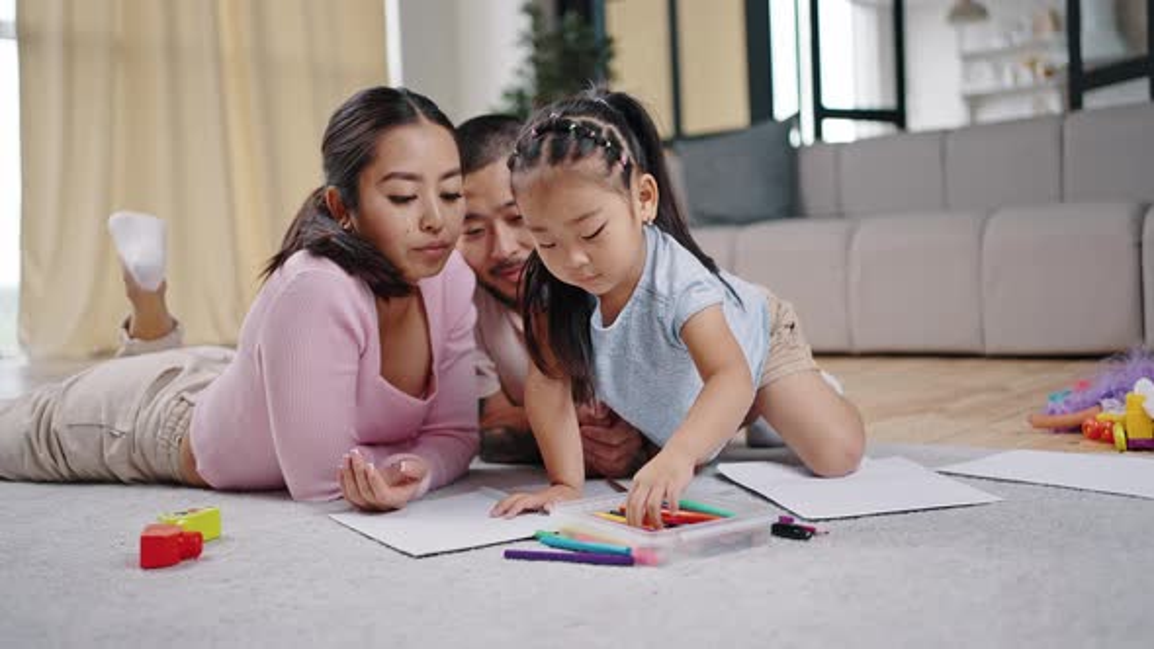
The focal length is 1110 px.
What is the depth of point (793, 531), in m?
1.145
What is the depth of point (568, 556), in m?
1.080
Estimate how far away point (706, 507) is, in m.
1.181
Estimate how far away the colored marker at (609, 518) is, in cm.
116.3
